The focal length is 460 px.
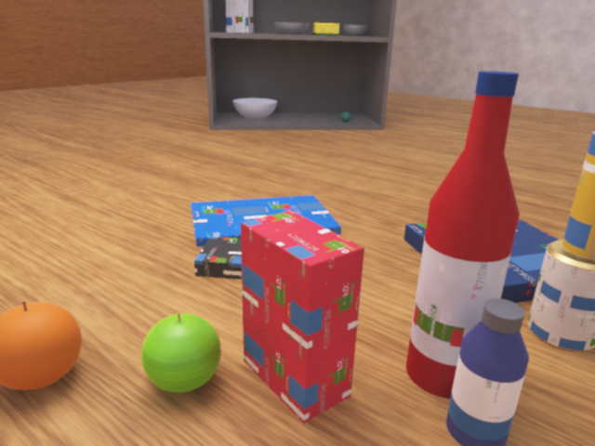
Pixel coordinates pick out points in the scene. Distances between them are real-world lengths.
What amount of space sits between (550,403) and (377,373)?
0.546 ft

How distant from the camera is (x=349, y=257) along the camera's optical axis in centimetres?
37.8

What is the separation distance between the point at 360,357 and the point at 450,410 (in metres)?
0.118

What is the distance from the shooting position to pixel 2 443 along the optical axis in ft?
1.273

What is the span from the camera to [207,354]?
427 millimetres

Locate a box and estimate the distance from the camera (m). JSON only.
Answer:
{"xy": [300, 309], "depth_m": 0.378}

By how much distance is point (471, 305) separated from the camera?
40.8cm

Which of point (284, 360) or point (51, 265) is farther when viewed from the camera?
point (51, 265)

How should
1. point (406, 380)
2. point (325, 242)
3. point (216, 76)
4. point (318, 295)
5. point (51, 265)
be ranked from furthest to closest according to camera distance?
point (216, 76) → point (51, 265) → point (406, 380) → point (325, 242) → point (318, 295)

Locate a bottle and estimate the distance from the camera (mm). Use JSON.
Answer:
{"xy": [488, 376], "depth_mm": 364}

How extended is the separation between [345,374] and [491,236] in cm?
18.1

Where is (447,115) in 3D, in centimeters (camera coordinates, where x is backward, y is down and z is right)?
(-202.9, -47.3, 66.1)

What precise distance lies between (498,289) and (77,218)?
2.380ft

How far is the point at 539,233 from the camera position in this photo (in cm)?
75.9

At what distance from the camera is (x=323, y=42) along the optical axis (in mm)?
1810

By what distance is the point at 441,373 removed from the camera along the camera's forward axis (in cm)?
44.2

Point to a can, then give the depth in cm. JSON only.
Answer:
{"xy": [564, 301], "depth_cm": 50.4}

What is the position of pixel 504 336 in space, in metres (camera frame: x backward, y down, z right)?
(-0.360, 0.089, 0.161)

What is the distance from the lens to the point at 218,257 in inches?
25.85

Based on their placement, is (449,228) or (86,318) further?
(86,318)
